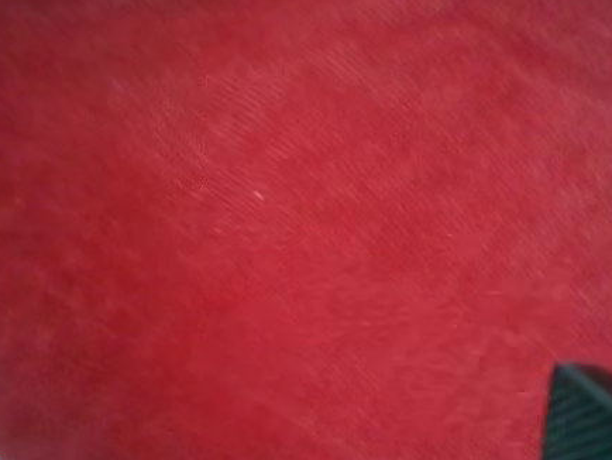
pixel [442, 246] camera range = 361 millimetres
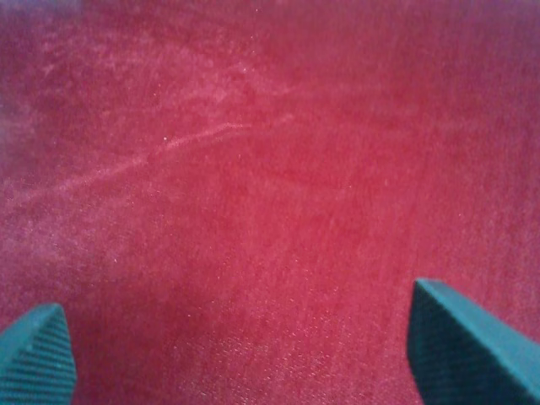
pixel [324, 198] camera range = 411 millimetres
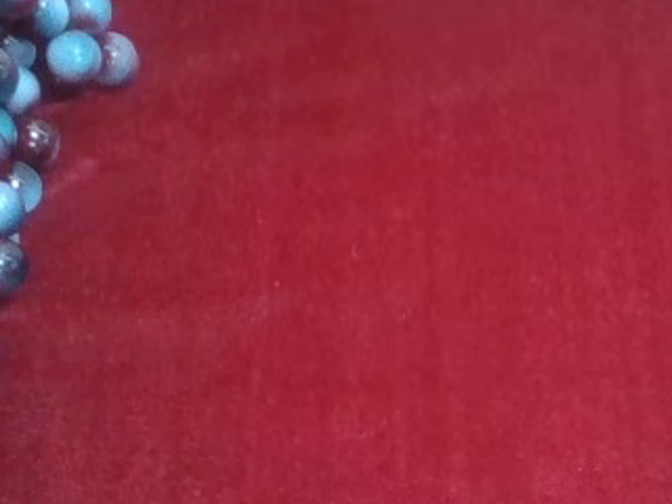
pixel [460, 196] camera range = 456 millimetres
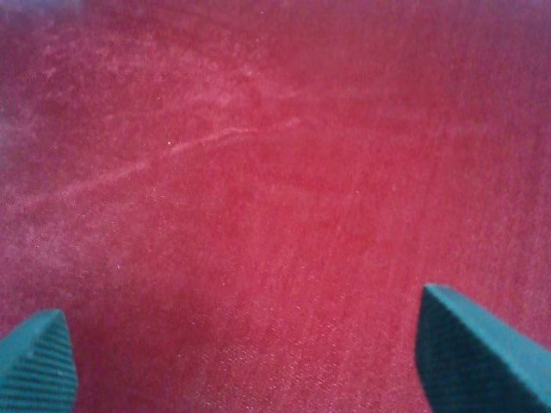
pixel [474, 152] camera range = 438 millimetres
